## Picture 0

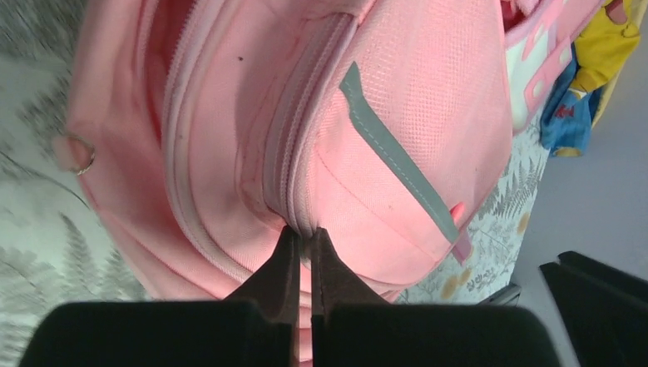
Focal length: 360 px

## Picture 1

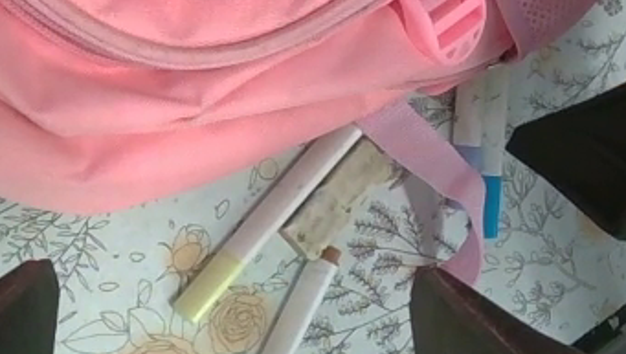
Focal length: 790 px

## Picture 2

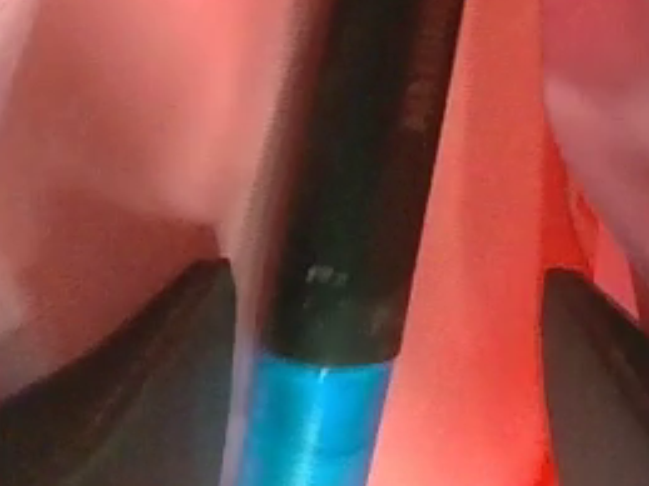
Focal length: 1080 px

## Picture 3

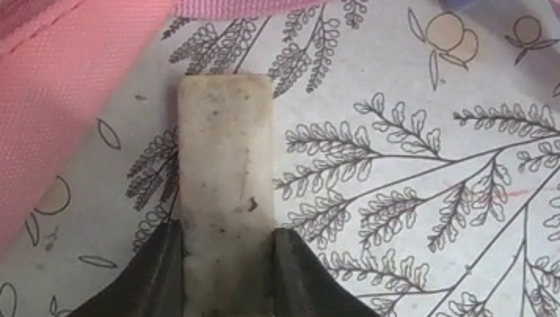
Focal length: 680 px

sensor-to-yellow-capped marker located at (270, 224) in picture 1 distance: 0.32 m
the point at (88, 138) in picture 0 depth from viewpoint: 0.15 m
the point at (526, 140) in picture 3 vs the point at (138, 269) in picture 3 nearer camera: The point at (138, 269) in picture 3
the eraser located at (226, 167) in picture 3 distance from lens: 0.15 m
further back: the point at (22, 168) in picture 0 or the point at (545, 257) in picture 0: The point at (545, 257) in picture 0
